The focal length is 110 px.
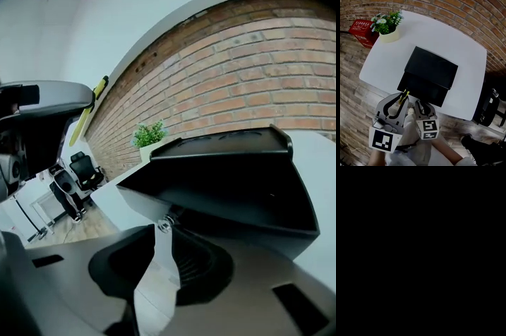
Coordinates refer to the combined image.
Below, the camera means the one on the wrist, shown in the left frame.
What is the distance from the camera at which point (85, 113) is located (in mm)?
92

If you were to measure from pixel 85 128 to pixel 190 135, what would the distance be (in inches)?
81.18

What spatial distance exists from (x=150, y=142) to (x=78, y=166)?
9.067 feet

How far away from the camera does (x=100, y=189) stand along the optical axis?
1.197 feet

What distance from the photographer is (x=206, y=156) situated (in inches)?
6.17

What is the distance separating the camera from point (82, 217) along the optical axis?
1702 millimetres

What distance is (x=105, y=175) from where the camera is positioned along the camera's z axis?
102.34 inches

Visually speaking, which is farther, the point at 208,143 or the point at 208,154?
the point at 208,143

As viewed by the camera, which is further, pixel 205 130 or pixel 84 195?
pixel 84 195

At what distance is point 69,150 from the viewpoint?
2.167 m

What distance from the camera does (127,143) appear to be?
1.171 m

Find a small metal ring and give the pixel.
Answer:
[163, 225]

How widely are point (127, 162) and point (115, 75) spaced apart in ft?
3.307

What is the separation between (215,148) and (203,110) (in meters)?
0.492

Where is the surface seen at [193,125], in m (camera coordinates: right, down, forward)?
(0.155, -0.257, 0.626)

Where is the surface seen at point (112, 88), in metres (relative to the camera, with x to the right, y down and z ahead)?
(-0.566, -0.834, 0.875)

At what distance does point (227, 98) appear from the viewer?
1.456ft

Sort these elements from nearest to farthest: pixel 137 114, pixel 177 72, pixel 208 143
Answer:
pixel 208 143 → pixel 177 72 → pixel 137 114
